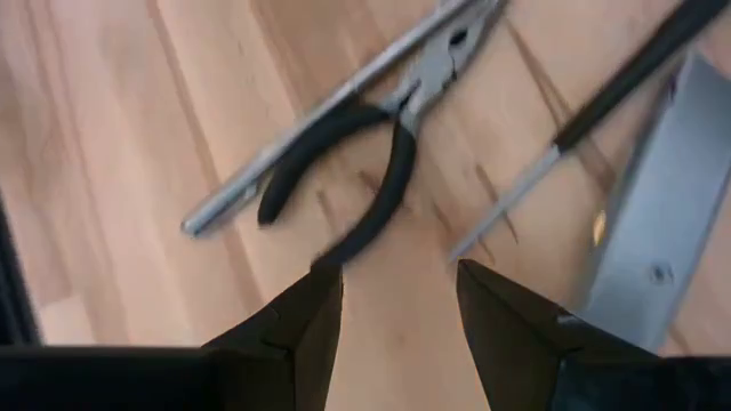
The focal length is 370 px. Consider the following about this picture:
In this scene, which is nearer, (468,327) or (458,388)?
(468,327)

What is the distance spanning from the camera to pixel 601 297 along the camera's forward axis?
0.418ft

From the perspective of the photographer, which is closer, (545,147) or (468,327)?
(468,327)

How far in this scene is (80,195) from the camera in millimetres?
205

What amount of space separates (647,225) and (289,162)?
14.0 centimetres

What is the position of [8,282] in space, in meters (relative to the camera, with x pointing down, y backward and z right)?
(0.044, -0.215, -0.210)

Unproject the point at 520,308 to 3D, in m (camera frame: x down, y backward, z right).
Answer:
(0.020, -0.073, 0.030)

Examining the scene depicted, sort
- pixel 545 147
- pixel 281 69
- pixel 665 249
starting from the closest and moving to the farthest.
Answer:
pixel 665 249 → pixel 545 147 → pixel 281 69

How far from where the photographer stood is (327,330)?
81mm

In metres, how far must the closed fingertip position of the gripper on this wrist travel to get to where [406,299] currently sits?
0.06

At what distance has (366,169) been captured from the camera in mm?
167

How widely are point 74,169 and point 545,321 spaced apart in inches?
9.67

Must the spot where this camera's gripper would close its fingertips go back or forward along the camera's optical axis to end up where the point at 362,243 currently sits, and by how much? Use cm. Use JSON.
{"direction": "forward", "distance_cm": 5.3}

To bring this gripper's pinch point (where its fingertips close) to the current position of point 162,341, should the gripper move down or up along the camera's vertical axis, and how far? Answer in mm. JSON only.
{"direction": "down", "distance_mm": 51}

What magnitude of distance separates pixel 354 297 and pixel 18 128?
225 mm

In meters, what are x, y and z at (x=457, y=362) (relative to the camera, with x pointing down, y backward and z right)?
(0.065, -0.154, 0.037)

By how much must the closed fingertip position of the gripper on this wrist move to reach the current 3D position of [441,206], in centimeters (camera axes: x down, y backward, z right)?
(-1.9, -4.8, 2.1)

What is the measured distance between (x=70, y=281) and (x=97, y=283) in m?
0.02

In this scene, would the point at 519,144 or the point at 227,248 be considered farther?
the point at 227,248

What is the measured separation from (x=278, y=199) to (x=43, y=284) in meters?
0.16

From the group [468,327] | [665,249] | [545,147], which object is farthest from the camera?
[545,147]

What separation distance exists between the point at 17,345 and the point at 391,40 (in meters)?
0.27

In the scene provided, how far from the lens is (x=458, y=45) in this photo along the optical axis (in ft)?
0.51

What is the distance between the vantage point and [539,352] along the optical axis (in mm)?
65

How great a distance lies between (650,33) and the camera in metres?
0.14

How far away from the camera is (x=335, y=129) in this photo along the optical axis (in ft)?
0.54

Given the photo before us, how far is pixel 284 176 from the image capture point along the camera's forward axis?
169mm
